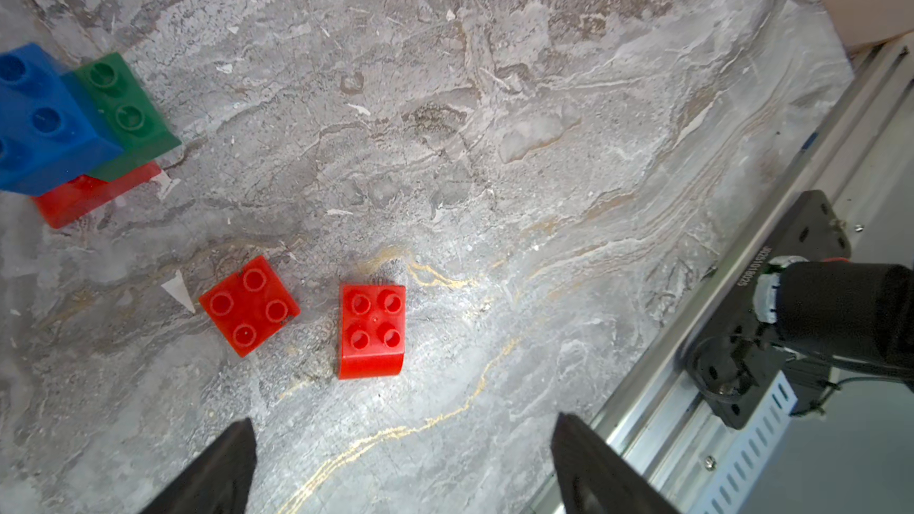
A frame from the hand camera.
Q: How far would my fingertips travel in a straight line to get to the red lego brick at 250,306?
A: 9.7 cm
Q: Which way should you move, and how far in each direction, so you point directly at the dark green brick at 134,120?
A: 10.1 cm left, then 6.3 cm up
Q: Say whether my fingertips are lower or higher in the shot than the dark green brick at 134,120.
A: lower
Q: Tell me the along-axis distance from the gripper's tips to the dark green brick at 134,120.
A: 7.4 cm
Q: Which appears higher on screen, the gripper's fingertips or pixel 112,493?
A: the gripper's fingertips
